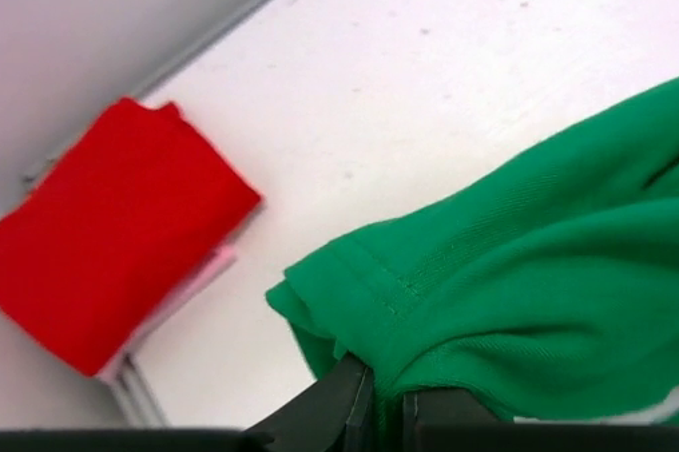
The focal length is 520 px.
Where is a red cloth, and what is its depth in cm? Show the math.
Location: (141, 199)
Opposite edges: (20, 325), (202, 137)
Size in the image = √((202 - 20)² + (325 - 137)²) = 262 px
True size ≈ 25.3 cm
Depth = focal length × true size / size in the image = 520 × 25.3 / 262 = 50.2 cm
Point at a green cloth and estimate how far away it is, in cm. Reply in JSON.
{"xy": [444, 297], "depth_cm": 12.7}
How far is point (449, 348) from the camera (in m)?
0.118
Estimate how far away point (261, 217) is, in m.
0.553
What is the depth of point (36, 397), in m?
0.550
